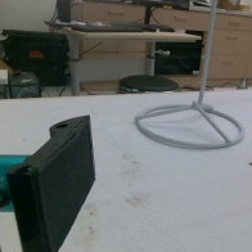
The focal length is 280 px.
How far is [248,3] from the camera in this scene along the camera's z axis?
2.930 metres

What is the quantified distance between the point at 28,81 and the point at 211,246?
5.525 feet

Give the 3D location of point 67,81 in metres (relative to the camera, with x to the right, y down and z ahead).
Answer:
(-0.542, -0.424, 2.773)

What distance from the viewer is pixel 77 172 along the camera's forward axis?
0.087 metres

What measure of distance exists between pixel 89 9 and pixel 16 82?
1128 mm

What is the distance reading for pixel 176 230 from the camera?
0.189m

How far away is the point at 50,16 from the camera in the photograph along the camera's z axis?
9.568 ft

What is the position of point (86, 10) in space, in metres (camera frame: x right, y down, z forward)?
(-0.326, -0.986, 2.447)

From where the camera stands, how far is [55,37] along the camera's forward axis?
260.4 centimetres

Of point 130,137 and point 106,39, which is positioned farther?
point 106,39

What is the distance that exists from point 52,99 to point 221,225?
12.93 inches

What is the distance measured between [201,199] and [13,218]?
0.136 metres

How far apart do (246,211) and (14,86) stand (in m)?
1.624

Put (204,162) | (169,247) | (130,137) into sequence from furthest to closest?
(130,137)
(204,162)
(169,247)

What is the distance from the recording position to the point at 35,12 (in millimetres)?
2881

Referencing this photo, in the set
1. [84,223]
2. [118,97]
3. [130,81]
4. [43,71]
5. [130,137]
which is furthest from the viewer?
[43,71]

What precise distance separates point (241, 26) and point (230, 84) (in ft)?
1.918

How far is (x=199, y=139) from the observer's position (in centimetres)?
32.1

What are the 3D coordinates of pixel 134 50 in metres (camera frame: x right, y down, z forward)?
(0.077, -0.638, 2.373)

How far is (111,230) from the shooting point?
19.1 cm

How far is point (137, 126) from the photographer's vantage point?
35.6cm

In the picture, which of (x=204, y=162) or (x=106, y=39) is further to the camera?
(x=106, y=39)

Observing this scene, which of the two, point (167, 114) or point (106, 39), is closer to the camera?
point (167, 114)
